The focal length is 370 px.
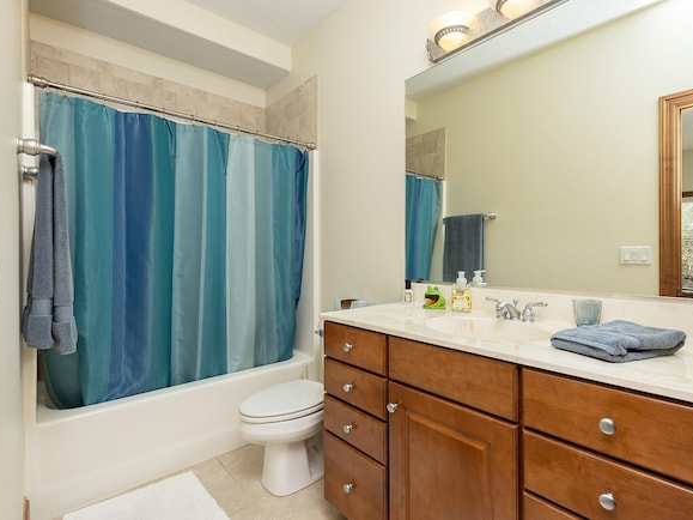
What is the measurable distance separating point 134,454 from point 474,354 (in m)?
1.75

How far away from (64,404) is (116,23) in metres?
2.10

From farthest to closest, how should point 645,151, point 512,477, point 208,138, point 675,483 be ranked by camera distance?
1. point 208,138
2. point 645,151
3. point 512,477
4. point 675,483

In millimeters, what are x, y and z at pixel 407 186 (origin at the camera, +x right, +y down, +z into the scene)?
(313, -377, 1872)

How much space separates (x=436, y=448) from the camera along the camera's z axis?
3.61 ft

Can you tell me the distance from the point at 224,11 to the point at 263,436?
8.06 ft

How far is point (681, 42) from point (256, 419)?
2.05 metres

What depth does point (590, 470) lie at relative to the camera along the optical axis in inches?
31.3

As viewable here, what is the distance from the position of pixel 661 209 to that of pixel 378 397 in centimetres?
110

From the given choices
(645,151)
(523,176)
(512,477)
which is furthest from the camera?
(523,176)

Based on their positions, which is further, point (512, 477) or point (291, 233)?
point (291, 233)

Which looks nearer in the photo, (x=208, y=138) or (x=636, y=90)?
(x=636, y=90)

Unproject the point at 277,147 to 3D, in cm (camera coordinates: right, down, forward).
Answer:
(-45, -73, 238)

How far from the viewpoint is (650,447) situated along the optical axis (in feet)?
2.37

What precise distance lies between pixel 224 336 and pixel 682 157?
2199mm

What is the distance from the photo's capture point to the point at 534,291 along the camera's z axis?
4.72 feet

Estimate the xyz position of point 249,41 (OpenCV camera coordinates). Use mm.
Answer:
(-653, -1472, 2464)

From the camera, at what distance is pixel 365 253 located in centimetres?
215

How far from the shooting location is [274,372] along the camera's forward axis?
2301mm

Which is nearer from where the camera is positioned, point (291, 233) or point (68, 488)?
point (68, 488)

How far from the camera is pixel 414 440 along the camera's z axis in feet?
3.81

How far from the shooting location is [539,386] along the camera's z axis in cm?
88

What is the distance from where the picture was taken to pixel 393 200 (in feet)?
6.45
